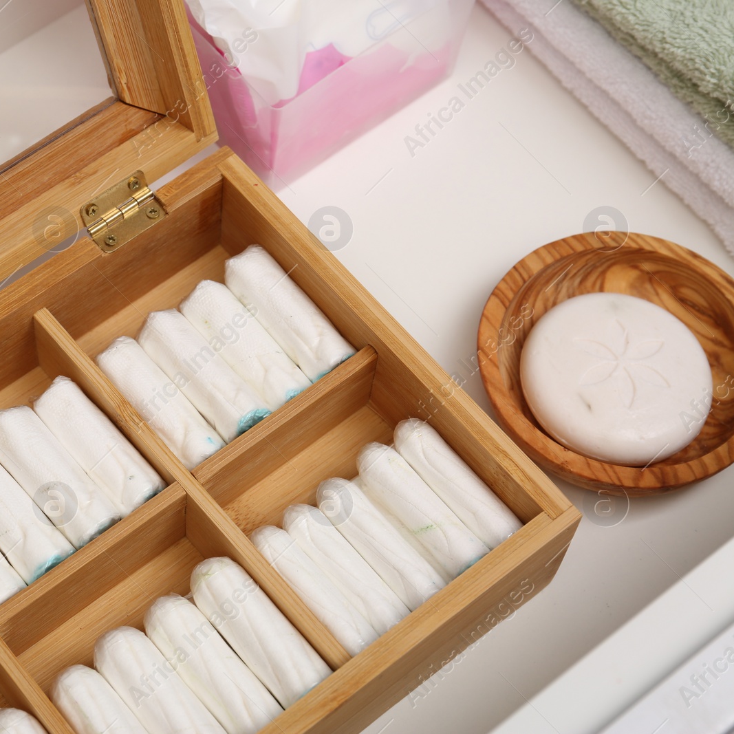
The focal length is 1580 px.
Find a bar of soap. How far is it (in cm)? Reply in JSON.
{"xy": [616, 379], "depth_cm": 48.1}
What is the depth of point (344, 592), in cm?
45.4
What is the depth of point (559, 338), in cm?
48.7
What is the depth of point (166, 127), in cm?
48.5
